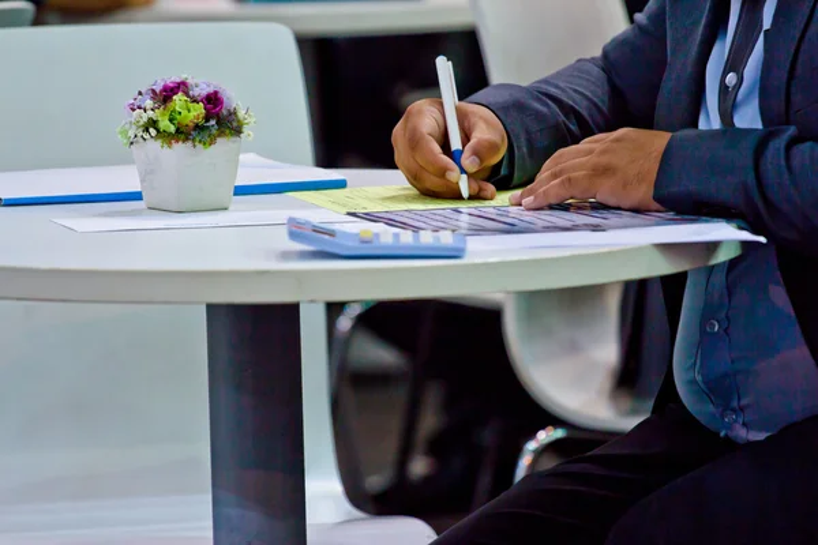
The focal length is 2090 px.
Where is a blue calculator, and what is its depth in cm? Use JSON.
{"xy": [376, 241], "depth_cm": 172.1}
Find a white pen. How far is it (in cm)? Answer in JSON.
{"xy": [451, 117], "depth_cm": 213.4}
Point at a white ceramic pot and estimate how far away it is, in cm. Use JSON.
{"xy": [188, 175], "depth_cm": 201.8}
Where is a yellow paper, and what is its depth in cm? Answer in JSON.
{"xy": [389, 199], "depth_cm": 212.2}
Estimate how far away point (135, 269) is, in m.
1.672
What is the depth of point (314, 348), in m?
2.533
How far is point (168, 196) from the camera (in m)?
2.033
